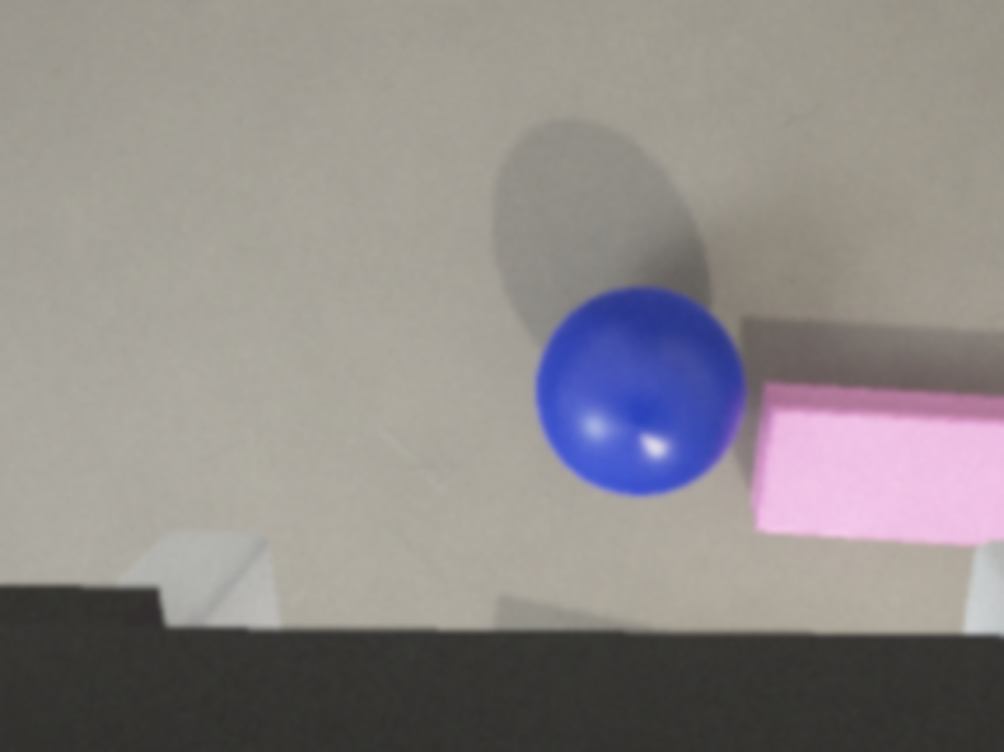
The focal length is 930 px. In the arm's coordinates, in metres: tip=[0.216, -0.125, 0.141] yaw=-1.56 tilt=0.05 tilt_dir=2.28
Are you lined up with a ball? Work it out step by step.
Ball: pixel (641, 389)
Where the gripper would land: (635, 421)
Error right in the picture ≈ 0.001 m
Error up in the picture ≈ 0.006 m
Picture right, in the arm's axes = (cos(yaw), sin(yaw)) = (cos(-1.56), sin(-1.56)) = (0.011, -1.000)
Picture up, in the arm's axes = (-sin(yaw), cos(yaw)) = (1.000, 0.011)
Move = error right · picture right + error up · picture up = 0.001 · (0.011, -1.000) + 0.006 · (1.000, 0.011) = (0.006, -0.001) m
Target = tip + move = (0.216, -0.125) + (0.006, -0.001) = (0.222, -0.126) m
Length of the move = √(0.006² + (-0.001)²) = 0.006 m
Lined up (within 0.02 m)? 0.006 < 0.02, so yes
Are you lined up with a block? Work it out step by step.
Block: pixel (897, 463)
Where the gripper would land: (635, 421)
Error right in the picture ≈ 0.055 m
Error up in the picture ≈ -0.018 m
Picture right, in the arm's axes = (cos(yaw), sin(yaw)) = (cos(-1.56), sin(-1.56)) = (0.011, -1.000)
Picture up, in the arm's axes = (-sin(yaw), cos(yaw)) = (1.000, 0.011)
Move = error right · picture right + error up · picture up = 0.055 · (0.011, -1.000) + (-0.018) · (1.000, 0.011) = (-0.017, -0.055) m
Target = tip + move = (0.216, -0.125) + (-0.017, -0.055) = (0.199, -0.180) m
Length of the move = √((-0.017)² + (-0.055)²) = 0.058 m
Lined up (within 0.02 m)? 0.058 ≥ 0.02, so no
